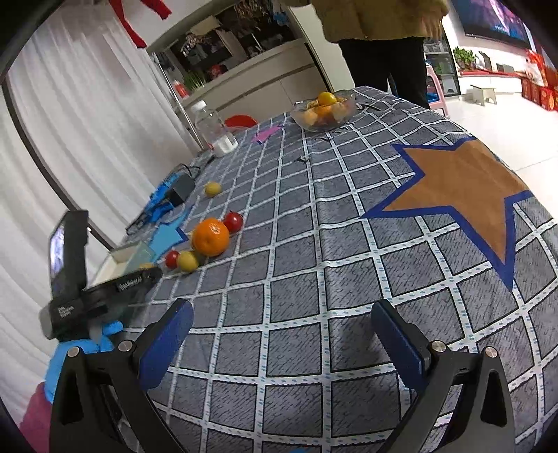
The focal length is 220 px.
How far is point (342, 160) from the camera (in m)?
0.24
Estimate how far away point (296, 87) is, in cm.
125.2
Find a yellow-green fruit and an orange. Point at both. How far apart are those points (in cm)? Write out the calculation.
Yellow-green fruit: at (187, 260), depth: about 21.9 cm
Orange: at (210, 235), depth: about 20.7 cm
Gap across the image: about 4.2 cm
Depth gap = 21.9 - 20.7 = 1.2 cm
Total distance = sqrt(gap across the image^2 + depth gap^2) = sqrt(4.2^2 + 1.2^2) = 4.4 cm
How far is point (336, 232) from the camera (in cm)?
17.0
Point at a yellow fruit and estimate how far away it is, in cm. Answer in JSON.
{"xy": [326, 98], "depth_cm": 32.5}
